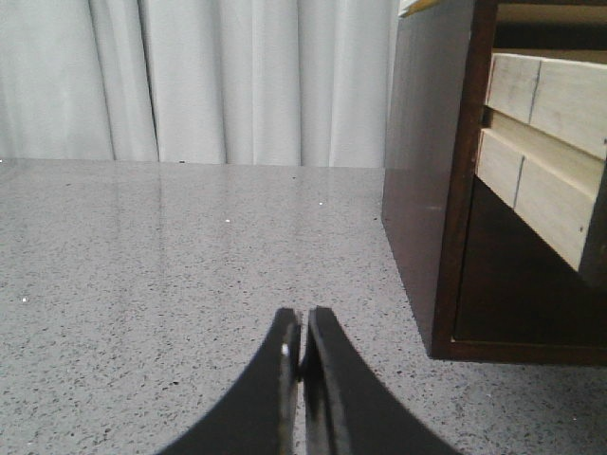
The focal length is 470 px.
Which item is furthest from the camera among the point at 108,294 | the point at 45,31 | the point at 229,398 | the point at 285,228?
the point at 45,31

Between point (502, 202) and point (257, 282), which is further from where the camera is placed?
point (257, 282)

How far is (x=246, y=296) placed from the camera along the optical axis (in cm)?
35.1

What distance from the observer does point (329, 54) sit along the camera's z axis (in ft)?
2.256

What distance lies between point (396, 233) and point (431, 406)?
18.5cm

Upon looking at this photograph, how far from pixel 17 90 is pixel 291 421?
81.2 cm

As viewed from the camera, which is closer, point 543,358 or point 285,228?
point 543,358

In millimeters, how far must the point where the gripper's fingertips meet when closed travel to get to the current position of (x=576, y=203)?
100

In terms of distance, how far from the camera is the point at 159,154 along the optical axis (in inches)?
29.42

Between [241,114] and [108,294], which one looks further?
[241,114]

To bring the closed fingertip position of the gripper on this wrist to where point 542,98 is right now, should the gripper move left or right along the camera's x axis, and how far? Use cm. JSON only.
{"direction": "right", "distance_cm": 8.9}

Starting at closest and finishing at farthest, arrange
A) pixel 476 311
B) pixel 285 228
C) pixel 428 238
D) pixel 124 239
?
pixel 476 311
pixel 428 238
pixel 124 239
pixel 285 228

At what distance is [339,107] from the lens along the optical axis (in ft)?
2.316

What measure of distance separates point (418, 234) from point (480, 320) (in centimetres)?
7.1

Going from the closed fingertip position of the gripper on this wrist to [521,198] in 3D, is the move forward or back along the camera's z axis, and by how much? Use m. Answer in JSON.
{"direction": "forward", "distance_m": 0.075}

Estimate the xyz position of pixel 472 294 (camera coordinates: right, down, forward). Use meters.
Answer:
(0.096, 0.049, 0.266)

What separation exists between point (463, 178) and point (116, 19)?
610 mm

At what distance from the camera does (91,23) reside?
0.686 metres

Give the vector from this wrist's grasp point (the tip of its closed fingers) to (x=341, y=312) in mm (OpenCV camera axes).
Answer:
(27, 41, 215)

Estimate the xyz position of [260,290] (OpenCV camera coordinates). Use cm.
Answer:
(-3.4, 6.3, 35.9)

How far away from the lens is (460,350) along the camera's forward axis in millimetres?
279

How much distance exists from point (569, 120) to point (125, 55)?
66.8 cm

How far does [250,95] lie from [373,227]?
1.086 feet

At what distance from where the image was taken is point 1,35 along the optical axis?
689 mm

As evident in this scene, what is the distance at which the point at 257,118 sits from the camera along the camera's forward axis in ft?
2.342

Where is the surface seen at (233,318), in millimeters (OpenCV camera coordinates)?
(-48, 75, 322)

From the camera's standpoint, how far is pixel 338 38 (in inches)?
26.61
